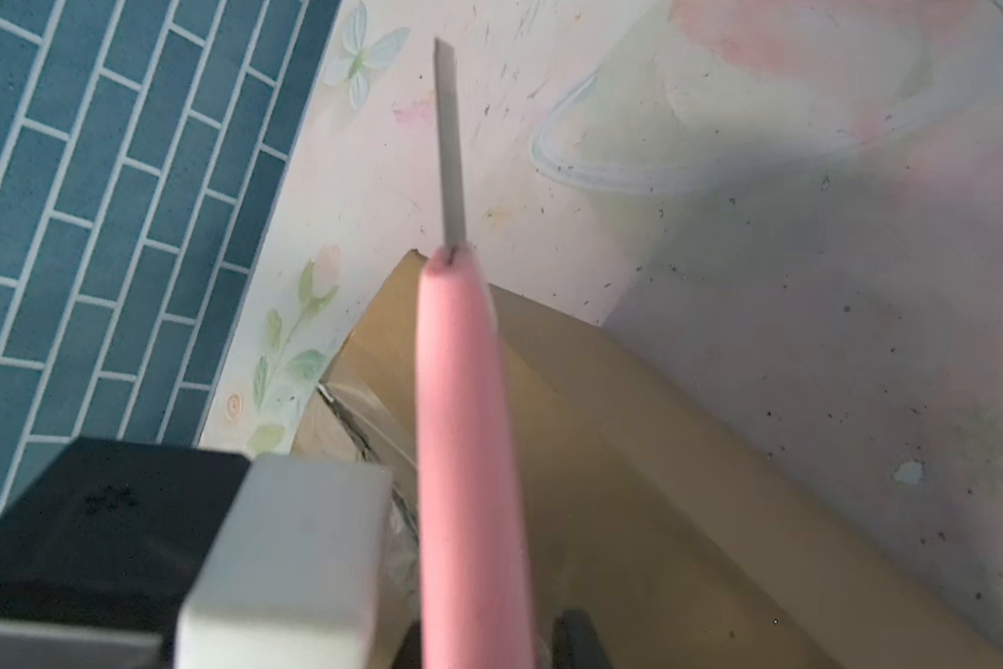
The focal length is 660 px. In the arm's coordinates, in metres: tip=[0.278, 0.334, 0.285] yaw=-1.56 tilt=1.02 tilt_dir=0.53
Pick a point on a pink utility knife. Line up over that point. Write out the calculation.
Pink utility knife: pixel (464, 469)
Where the gripper would land: (734, 598)
Offset right in the image ≈ 0.016 m, ignoring height (the point only appears left of the landing spot because of the viewpoint)
Offset up in the image ≈ 0.021 m
Image right, in the arm's axes = (cos(yaw), sin(yaw)) = (cos(-1.56), sin(-1.56)) = (0.011, -1.000)
Image up, in the arm's axes = (-sin(yaw), cos(yaw)) = (1.000, 0.011)
Move = offset right · image right + offset up · image up = 0.016 · (0.011, -1.000) + 0.021 · (1.000, 0.011) = (0.021, -0.016) m
Goal = tip + move = (0.278, 0.334) + (0.021, -0.016) = (0.299, 0.318) m
Length of the move = √(0.021² + (-0.016)²) = 0.026 m
Already lined up (within 0.02 m)? 0.026 ≥ 0.02, so no
